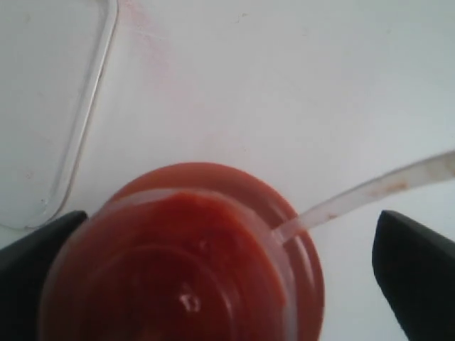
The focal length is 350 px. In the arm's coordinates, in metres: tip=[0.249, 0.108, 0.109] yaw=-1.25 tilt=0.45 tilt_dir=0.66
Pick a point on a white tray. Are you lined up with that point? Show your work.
White tray: pixel (54, 40)
Where the gripper would land: (252, 217)
Error right in the image ≈ -0.155 m
Error up in the image ≈ 0.130 m
Image right, in the arm's axes = (cos(yaw), sin(yaw)) = (cos(-1.25), sin(-1.25)) = (0.315, -0.949)
Image up, in the arm's axes = (-sin(yaw), cos(yaw)) = (0.949, 0.315)
Move = error right · image right + error up · image up = -0.155 · (0.315, -0.949) + 0.130 · (0.949, 0.315) = (0.075, 0.188) m
New position = tip + move = (0.249, 0.108) + (0.075, 0.188) = (0.324, 0.296) m
Length of the move = √(0.075² + 0.188²) = 0.202 m
Lined up (within 0.02 m)? 0.202 ≥ 0.02, so no
